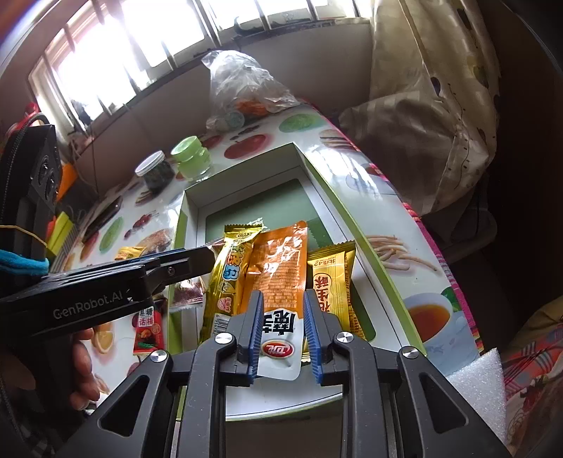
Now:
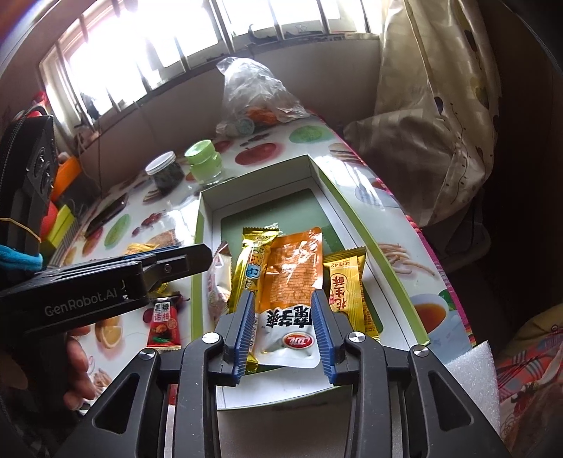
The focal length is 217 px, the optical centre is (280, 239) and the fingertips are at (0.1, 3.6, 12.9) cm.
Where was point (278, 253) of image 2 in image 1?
[261, 250]
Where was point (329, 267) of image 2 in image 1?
[312, 266]
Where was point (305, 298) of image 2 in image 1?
[287, 302]
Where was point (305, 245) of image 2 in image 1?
[290, 241]
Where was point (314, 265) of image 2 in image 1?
[298, 264]
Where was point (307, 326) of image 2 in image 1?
[287, 334]
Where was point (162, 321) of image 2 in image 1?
[147, 326]
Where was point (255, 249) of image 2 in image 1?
[234, 248]
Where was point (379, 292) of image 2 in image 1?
[371, 291]
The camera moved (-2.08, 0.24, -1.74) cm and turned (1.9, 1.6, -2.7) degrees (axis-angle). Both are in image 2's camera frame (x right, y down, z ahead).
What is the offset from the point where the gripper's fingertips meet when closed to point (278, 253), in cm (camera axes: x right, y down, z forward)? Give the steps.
In image 1: (261, 250)
Lens distortion: small
With the camera's turn undone = (261, 250) rotated by (-1.9, -1.6, 2.7) degrees = (254, 256)
Shift in x = 254 - 278 = -24 px
Pixels from centre = 254 - 280 = -26 px
Depth = (focal length * move right - pixels from centre * move ahead) / shift = (217 * (-2.08) - (-26) * (-1.74)) / (-24) = (-451.36 - 45.24) / (-24) = -496.6 / (-24) = 20.7 cm
Right of the camera = (x - centre x) * depth / focal length = (278 - 280) * 20.7 / 217 = -0.2 cm
Down from the camera = (y - centre y) * depth / focal length = (253 - 239) * 20.7 / 217 = 1.3 cm
From the fingertips = (right, down, depth) - fingertips = (-0.2, 1.3, 20.7) - (0.1, 3.6, 12.9) = (-0.3, -2.3, 7.8) cm
Is that point where the fingertips would close? no
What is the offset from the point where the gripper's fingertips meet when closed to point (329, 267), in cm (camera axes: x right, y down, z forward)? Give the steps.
In image 1: (312, 266)
Lens distortion: small
With the camera's turn undone = (312, 266) rotated by (-1.9, -1.6, 2.7) degrees = (304, 275)
Shift in x = 304 - 329 = -25 px
Pixels from centre = 304 - 280 = 24 px
Depth = (focal length * move right - pixels from centre * move ahead) / shift = (217 * (-2.08) - 24 * (-1.74)) / (-25) = (-451.36 - (-41.76)) / (-25) = -409.6 / (-25) = 16.4 cm
Right of the camera = (x - centre x) * depth / focal length = (329 - 280) * 16.4 / 217 = 3.7 cm
Down from the camera = (y - centre y) * depth / focal length = (267 - 239) * 16.4 / 217 = 2.1 cm
From the fingertips = (right, down, depth) - fingertips = (3.7, 2.1, 16.4) - (0.1, 3.6, 12.9) = (3.6, -1.5, 3.5) cm
Is that point where the fingertips would close? no
